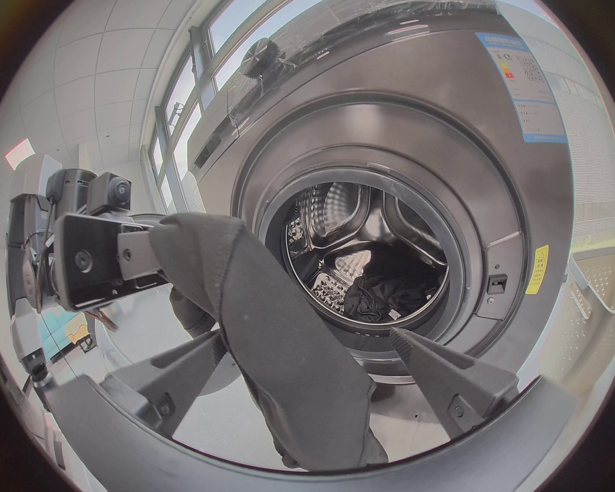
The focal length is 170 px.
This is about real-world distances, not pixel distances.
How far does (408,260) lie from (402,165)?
0.383 metres

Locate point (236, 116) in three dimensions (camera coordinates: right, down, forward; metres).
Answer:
(-0.104, -0.189, 0.194)

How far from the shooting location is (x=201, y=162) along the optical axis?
0.950 feet

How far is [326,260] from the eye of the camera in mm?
601

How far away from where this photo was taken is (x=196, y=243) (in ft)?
0.243

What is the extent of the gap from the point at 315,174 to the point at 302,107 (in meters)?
0.079

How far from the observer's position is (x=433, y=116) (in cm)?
9.7

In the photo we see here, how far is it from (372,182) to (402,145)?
0.046 metres

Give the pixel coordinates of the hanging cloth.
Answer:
(282, 333)

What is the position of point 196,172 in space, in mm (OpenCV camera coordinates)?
(-253, -168, 318)

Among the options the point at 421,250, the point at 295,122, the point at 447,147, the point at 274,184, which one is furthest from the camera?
the point at 421,250

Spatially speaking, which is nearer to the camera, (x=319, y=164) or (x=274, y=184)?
(x=319, y=164)

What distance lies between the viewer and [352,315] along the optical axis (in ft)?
1.162

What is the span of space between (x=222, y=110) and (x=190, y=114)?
2044 millimetres

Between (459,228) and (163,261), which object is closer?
(163,261)

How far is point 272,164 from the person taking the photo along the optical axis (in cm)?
21.1

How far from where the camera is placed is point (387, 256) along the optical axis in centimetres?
46.4

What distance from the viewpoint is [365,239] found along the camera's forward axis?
483 mm
